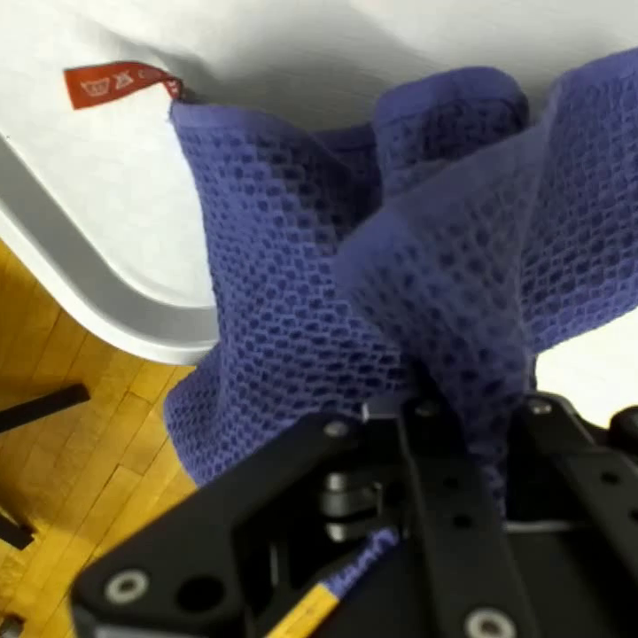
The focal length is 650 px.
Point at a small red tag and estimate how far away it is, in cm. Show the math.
Pixel: (104, 82)
Edges: (67, 89), (176, 77)
Span in pixels = √((176 - 67)² + (89 - 77)²) = 110 px
Real span ≈ 4.0 cm
Distance = focal length · real span / span in pixels = 650 · 4.0 / 110 = 23.6 cm
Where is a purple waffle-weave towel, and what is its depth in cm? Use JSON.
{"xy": [442, 236], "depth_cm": 13.5}
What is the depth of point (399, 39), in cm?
21.2
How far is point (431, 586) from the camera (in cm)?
7.5
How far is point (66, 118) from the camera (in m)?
0.24
